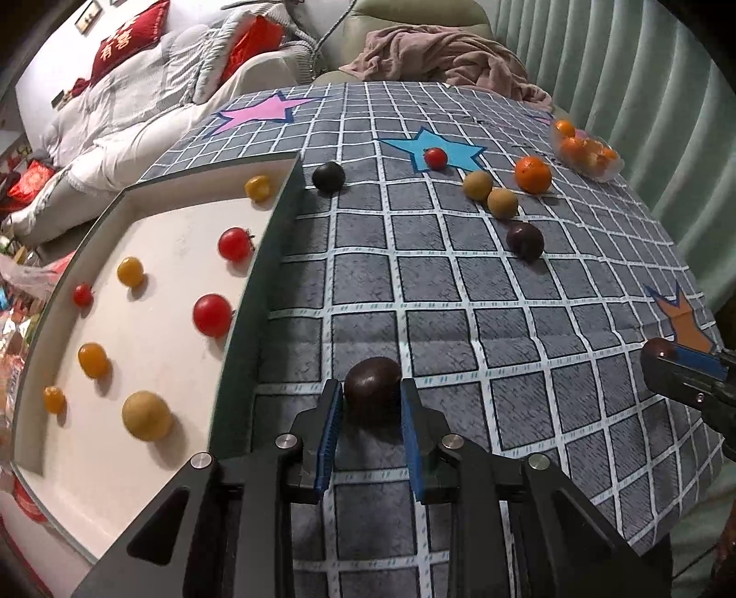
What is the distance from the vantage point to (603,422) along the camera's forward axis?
0.12 metres

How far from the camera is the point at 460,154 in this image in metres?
0.26

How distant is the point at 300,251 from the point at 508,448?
166 millimetres

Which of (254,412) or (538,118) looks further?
(538,118)

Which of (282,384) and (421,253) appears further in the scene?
(421,253)

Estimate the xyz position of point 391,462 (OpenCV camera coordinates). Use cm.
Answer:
(0.9, 6.5, 11.2)

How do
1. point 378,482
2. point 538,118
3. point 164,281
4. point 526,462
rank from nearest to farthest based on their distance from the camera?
point 526,462 < point 378,482 < point 164,281 < point 538,118

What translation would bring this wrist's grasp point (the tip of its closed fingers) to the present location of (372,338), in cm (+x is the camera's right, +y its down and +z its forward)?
(0.1, -2.2, 1.4)

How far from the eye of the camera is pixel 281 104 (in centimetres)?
37.9

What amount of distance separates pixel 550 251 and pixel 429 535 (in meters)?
0.21

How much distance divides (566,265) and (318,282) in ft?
0.60

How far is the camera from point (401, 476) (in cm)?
10.9

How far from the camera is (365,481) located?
0.353 ft

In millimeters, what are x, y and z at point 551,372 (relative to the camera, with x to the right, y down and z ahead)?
(101, 32, 133)

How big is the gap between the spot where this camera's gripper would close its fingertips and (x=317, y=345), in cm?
3.5

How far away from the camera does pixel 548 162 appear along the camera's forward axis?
0.28m

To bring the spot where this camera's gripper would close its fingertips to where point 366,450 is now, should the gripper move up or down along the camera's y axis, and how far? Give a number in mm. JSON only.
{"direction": "down", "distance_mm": 25}

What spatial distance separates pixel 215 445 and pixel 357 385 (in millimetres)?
61

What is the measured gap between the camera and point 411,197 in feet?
0.69

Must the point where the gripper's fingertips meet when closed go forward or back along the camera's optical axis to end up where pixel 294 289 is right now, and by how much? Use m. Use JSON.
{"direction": "forward", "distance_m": 0.030}

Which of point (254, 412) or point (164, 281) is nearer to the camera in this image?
point (254, 412)

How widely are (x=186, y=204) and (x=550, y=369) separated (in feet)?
1.02

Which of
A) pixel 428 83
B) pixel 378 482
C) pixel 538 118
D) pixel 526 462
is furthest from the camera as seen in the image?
pixel 428 83

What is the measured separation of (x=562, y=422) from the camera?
11.8 centimetres

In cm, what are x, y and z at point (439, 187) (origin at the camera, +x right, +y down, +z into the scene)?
(5.8, -10.7, 21.8)

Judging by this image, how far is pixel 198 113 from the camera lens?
69.5 cm

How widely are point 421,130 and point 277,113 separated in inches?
9.17
